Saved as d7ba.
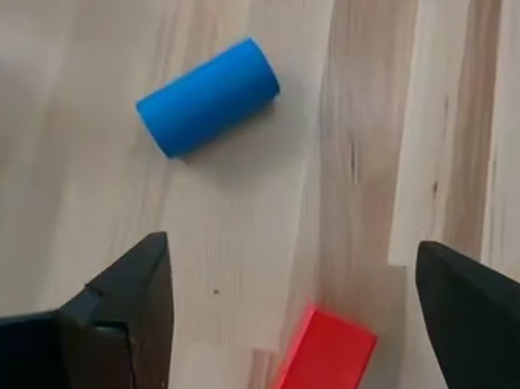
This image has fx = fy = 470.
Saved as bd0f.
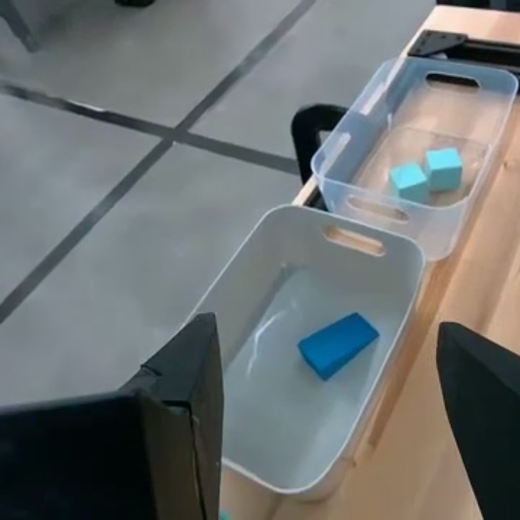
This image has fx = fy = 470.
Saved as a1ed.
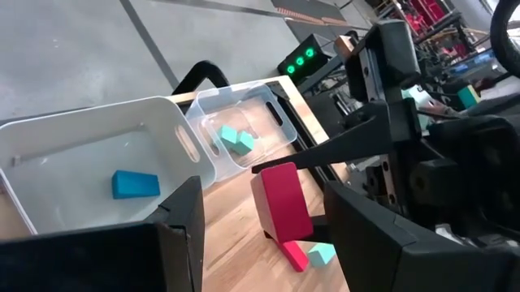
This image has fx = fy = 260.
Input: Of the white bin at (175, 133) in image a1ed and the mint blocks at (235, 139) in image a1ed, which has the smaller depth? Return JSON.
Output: {"result": "white bin"}
